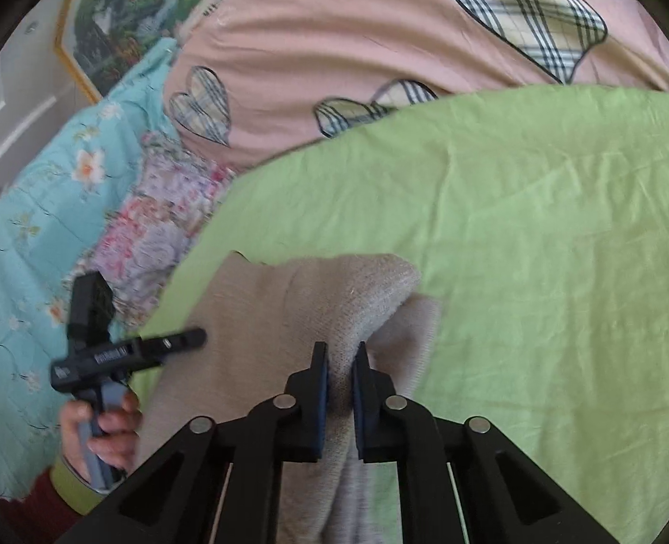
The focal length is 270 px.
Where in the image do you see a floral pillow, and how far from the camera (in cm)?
[159, 235], 49.5 cm

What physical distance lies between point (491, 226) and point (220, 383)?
0.258m

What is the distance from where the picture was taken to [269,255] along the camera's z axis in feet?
1.092

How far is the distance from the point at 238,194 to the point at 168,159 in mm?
242

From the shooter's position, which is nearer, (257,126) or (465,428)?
(465,428)

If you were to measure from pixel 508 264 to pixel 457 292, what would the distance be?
0.047 m

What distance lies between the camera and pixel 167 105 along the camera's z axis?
46.5 centimetres

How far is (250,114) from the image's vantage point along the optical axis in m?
0.413

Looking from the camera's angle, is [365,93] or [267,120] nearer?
[365,93]

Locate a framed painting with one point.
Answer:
[127,23]

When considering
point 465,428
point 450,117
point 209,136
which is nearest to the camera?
point 465,428

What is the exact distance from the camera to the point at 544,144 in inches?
7.55

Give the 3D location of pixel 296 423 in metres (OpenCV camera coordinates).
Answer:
(-0.011, 0.045, 0.071)

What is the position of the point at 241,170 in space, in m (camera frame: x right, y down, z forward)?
(-0.204, -0.224, 0.546)

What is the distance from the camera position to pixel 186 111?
0.456m

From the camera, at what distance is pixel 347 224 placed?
0.935 feet

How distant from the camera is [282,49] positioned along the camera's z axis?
0.291 meters

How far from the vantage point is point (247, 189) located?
1.588 ft

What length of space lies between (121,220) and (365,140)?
51.9 cm

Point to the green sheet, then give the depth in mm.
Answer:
(539, 253), 165 mm

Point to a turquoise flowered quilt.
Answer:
[34, 217]
